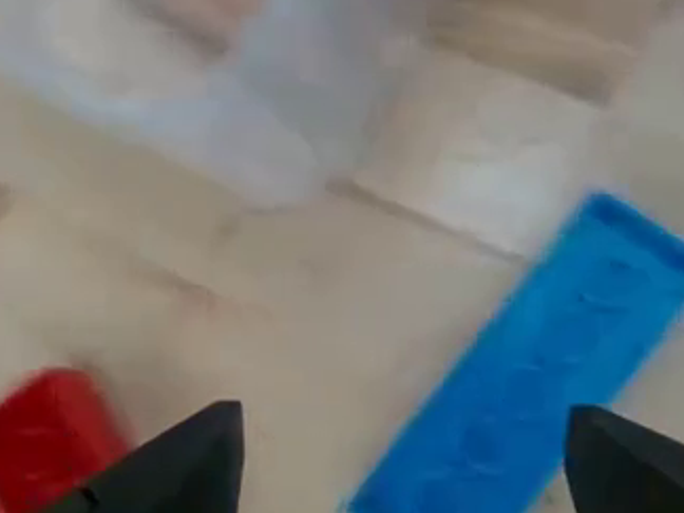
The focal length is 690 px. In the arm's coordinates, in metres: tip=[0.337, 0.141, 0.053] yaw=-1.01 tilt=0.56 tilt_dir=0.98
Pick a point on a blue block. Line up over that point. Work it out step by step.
Blue block: at (465, 469)
Where the gripper would land: (444, 426)
Offset right in the image ≈ 0.006 m
Offset up in the image ≈ -0.010 m
Image right, in the arm's axes = (cos(yaw), sin(yaw)) = (cos(-1.01), sin(-1.01)) = (0.532, -0.847)
Image up, in the arm's axes = (-sin(yaw), cos(yaw)) = (0.847, 0.532)
Move = offset right × image right + offset up × image up = 0.006 × (0.532, -0.847) + (-0.010) × (0.847, 0.532) = (-0.005, -0.010) m
Goal = tip + move = (0.337, 0.141) + (-0.005, -0.010) = (0.332, 0.131) m
Distance to move = √((-0.005)² + (-0.010)²) = 0.011 m
Lined up before the move (within 0.02 m)? 0.011 < 0.02, so yes
